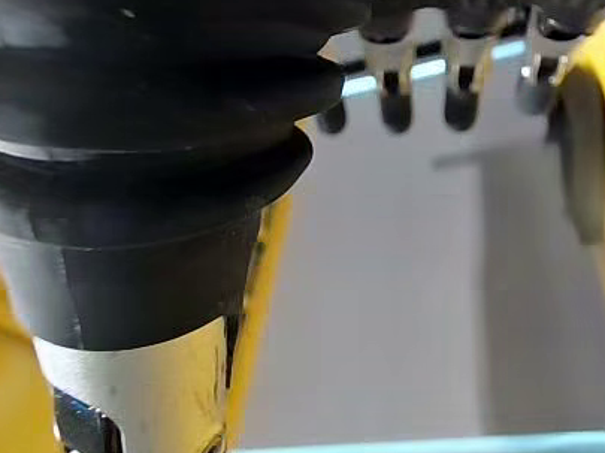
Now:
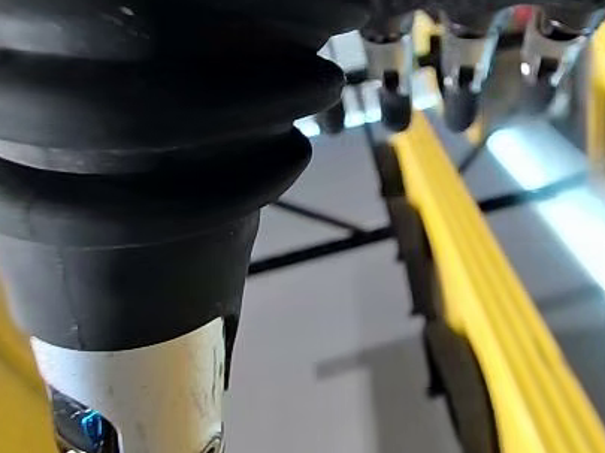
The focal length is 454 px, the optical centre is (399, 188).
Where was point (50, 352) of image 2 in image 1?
on the gripper
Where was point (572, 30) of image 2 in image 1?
on the gripper
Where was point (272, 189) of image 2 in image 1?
on the gripper
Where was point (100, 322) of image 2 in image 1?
on the gripper
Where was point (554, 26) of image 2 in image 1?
on the gripper
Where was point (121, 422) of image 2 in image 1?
on the gripper
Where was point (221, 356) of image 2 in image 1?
on the gripper
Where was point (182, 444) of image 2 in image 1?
on the gripper
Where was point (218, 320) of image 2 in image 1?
on the gripper
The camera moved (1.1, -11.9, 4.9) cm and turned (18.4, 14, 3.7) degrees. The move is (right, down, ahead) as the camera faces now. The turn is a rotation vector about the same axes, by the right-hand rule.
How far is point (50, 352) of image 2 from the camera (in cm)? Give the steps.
In image 1: it moves with the camera, so can't triangulate
Estimated depth ≈ 6.4 cm
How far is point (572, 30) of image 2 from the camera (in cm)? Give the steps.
In image 1: it moves with the camera, so can't triangulate
Estimated depth ≈ 13.7 cm
